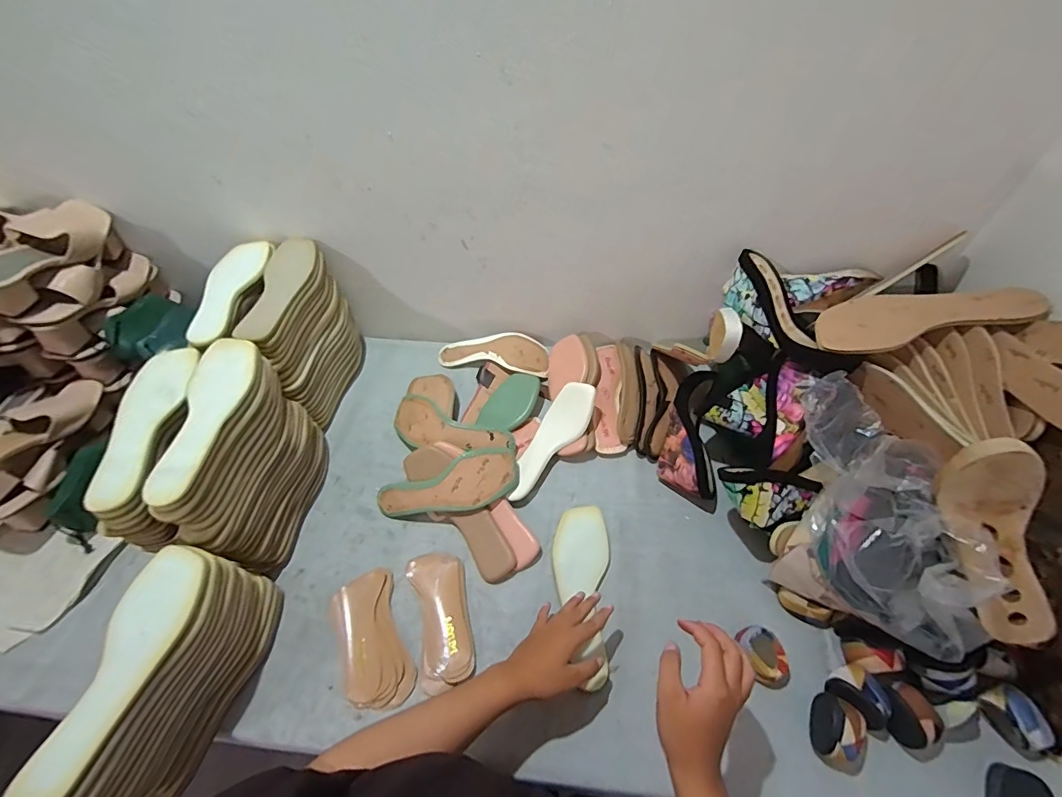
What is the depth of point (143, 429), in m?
0.576
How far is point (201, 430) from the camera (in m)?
0.575
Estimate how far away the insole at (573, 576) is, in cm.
64.9
